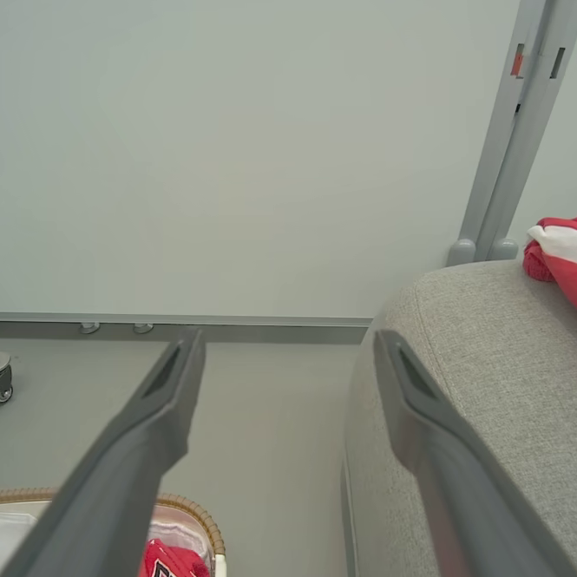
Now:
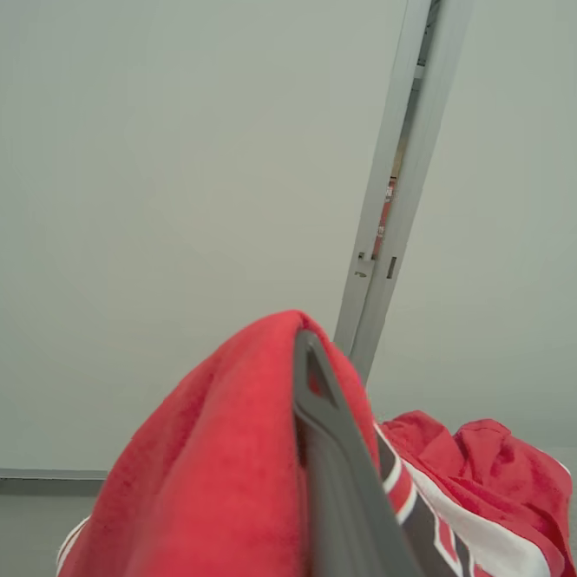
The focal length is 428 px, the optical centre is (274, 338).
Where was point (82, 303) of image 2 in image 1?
[212, 135]
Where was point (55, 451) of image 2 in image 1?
[195, 296]
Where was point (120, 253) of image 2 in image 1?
[247, 72]
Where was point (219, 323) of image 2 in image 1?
[353, 148]
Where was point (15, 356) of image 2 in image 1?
[153, 199]
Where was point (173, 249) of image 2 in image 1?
[303, 59]
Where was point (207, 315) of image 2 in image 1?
[341, 139]
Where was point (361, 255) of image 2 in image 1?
[526, 46]
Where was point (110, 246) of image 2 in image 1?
[237, 64]
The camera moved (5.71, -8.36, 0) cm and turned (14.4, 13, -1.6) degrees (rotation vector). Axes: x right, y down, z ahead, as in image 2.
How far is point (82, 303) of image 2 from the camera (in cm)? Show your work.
Same point in image 1: (212, 135)
Lens distortion: small
Without the rotation = (212, 135) rotated by (-14.4, -13, 1.6) degrees = (121, 245)
Disparity in y = 245 - 303 = -58 px
Pixels from centre = 245 - 338 = -93 px
Depth = (focal length * move down - pixels from centre * move ahead) / disparity = (428 * (-8.36) - (-93) * 0) / (-58) = (-3578.08 - 0) / (-58) = -3578.08 / (-58) = 61.7 cm
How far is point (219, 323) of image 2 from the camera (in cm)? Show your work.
Same point in image 1: (353, 148)
Lens distortion: small
Without the rotation = (353, 148) rotated by (-14.4, -13, 1.6) degrees = (256, 269)
Disparity in y = 269 - 323 = -54 px
Pixels from centre = 269 - 338 = -69 px
Depth = (focal length * move down - pixels from centre * move ahead) / disparity = (428 * (-8.36) - (-69) * 0) / (-54) = (-3578.08 - 0) / (-54) = -3578.08 / (-54) = 66.3 cm
